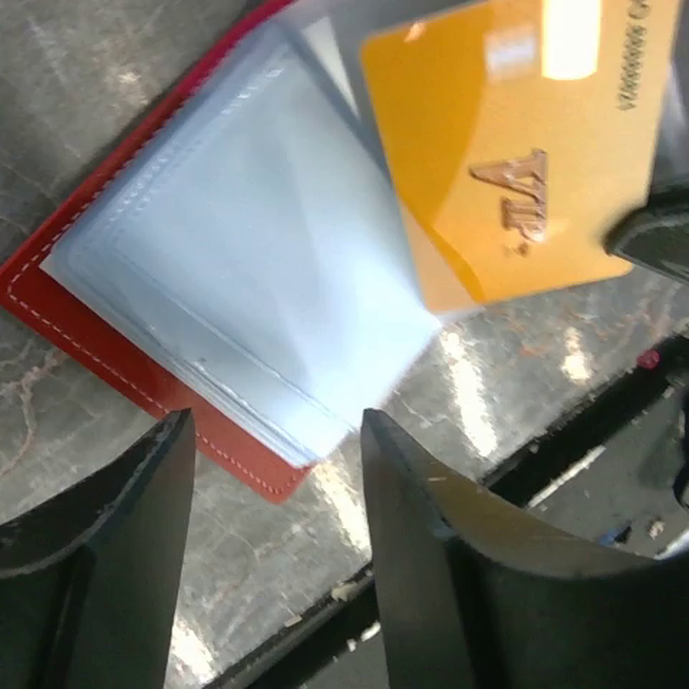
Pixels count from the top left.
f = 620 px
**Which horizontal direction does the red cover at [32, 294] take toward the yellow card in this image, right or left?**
right

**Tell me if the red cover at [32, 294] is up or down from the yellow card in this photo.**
down

